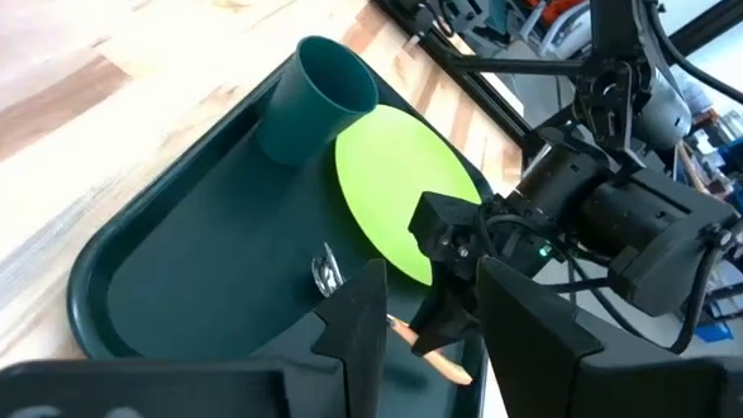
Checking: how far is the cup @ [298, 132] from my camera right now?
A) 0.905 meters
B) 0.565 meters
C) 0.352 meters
C
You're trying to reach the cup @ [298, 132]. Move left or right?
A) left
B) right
A
